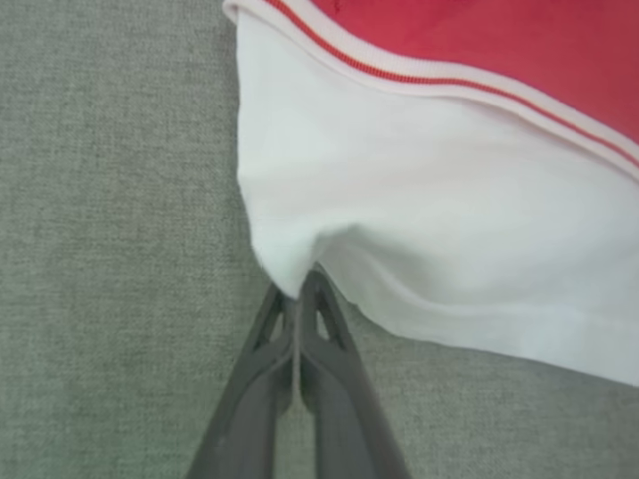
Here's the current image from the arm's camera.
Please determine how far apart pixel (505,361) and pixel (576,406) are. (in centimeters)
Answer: Close to 2.6 cm.
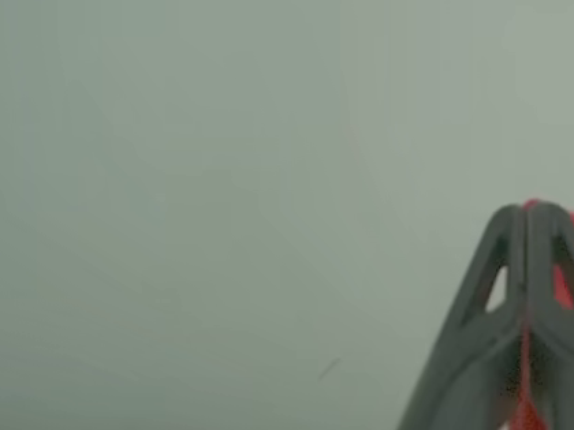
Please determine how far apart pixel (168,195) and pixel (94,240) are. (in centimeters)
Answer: Close to 5.3 cm.
